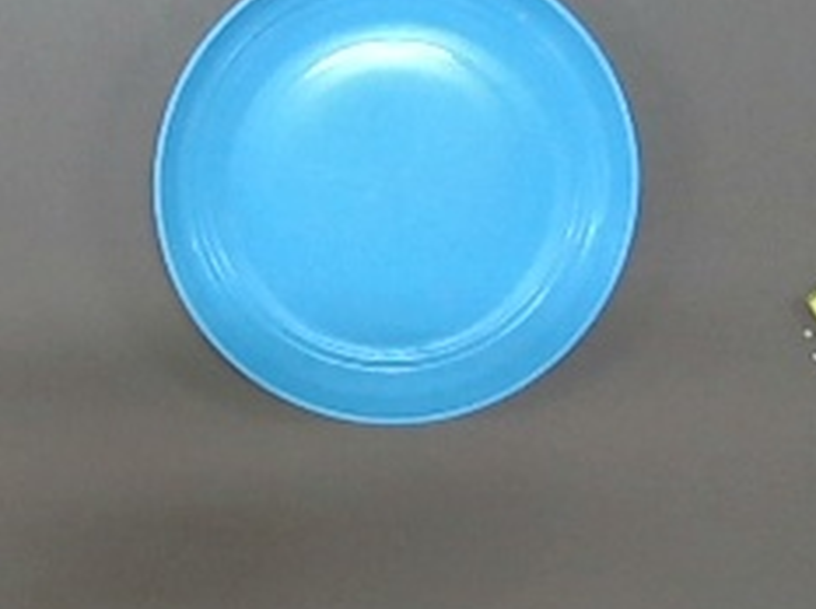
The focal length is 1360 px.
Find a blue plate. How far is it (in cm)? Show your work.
Location: (397, 176)
Edge pixels: (225, 355), (565, 16)
Size in the image = sqrt((565 - 225)^2 + (355 - 16)^2) = 480 px
Real size ≈ 19.6 cm
Depth = focal length * real size / size in the image = 1360 * 19.6 / 480 = 55.5 cm
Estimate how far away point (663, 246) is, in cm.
58.5
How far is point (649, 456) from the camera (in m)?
0.601
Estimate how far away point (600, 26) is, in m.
0.568
